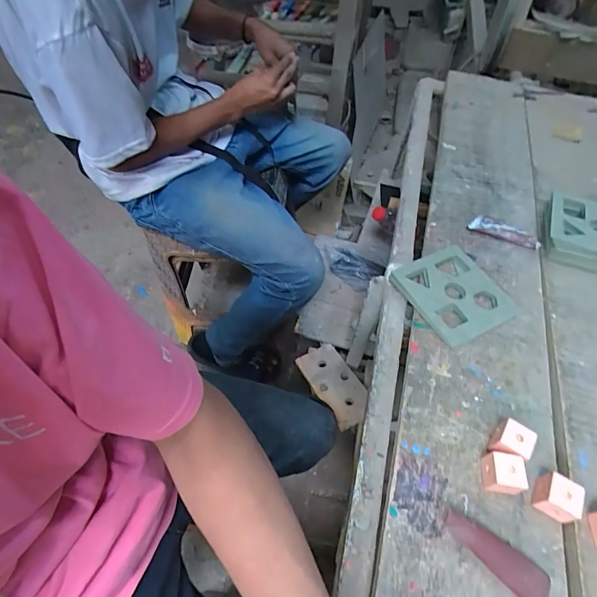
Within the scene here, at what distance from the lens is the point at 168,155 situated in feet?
2.369

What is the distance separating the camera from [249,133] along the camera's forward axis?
2.692ft

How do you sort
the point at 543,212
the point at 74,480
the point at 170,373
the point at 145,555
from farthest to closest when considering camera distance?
1. the point at 543,212
2. the point at 145,555
3. the point at 74,480
4. the point at 170,373

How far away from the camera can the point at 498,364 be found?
0.504 m

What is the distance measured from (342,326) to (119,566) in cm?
64.5

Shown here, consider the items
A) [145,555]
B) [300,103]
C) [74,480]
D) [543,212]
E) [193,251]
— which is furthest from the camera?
[300,103]

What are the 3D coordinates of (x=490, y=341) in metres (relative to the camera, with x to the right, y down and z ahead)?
(0.253, 0.056, 0.518)

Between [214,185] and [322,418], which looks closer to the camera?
[322,418]

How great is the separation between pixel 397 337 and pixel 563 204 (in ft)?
1.203

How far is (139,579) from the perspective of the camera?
40.4cm

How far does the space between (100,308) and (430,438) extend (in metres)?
0.366

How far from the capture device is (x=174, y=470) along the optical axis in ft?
1.020

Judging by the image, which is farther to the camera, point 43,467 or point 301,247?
point 301,247

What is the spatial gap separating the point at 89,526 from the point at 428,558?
1.045 ft

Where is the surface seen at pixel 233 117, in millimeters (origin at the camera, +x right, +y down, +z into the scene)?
(-122, -342, 745)

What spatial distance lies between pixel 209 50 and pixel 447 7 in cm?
150.2

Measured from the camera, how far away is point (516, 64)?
43.71 inches

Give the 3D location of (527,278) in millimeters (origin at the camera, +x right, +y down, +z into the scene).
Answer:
(340, -30, 585)

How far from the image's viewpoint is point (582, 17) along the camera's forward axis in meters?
1.095

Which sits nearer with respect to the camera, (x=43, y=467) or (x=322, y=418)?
(x=43, y=467)

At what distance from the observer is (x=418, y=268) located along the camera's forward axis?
57.9 centimetres

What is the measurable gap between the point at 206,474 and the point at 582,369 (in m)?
0.473

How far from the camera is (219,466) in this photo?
0.302m
